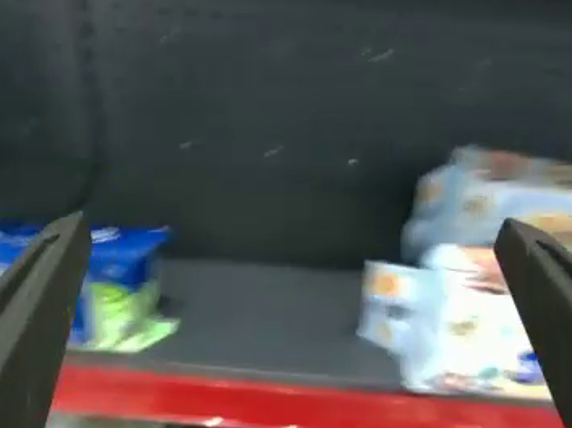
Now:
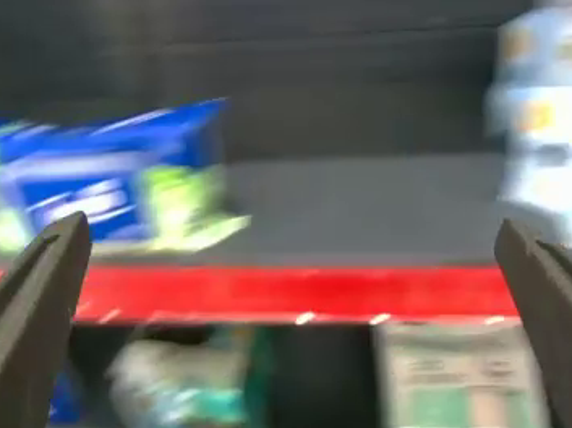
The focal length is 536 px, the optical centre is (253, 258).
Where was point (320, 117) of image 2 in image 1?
[255, 215]
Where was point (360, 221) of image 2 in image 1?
[279, 337]
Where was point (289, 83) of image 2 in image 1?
[230, 173]
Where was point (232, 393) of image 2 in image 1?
out of view
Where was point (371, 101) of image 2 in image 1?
[303, 203]
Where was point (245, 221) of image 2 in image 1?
[176, 326]
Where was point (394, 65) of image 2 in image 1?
[326, 171]
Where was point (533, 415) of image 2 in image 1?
out of view
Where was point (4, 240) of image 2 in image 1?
out of view
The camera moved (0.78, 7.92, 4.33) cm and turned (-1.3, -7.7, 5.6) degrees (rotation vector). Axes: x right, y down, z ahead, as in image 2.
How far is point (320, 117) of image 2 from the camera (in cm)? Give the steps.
Same point in image 1: (255, 215)
Lens distortion: small
Without the rotation = (255, 215) rotated by (1.3, 7.7, -5.6) degrees = (323, 199)
Disparity in y = 199 - 117 = 82 px
Pixels from centre = 199 - 258 = -59 px
Depth = (focal length × move down - pixels from centre × move ahead) / disparity = (536 × 7.92 - (-59) × 4.33) / 82 = (4245.12 - (-255.47)) / 82 = 4500.59 / 82 = 54.9 cm
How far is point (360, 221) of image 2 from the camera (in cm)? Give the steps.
Same point in image 1: (279, 337)
Lens distortion: small
Without the rotation = (279, 337) rotated by (1.3, 7.7, -5.6) degrees = (359, 319)
Disparity in y = 319 - 221 = 98 px
Pixels from centre = 319 - 258 = 61 px
Depth = (focal length × move down - pixels from centre × move ahead) / disparity = (536 × 7.92 - 61 × 4.33) / 98 = (4245.12 - 264.13) / 98 = 3980.99 / 98 = 40.6 cm
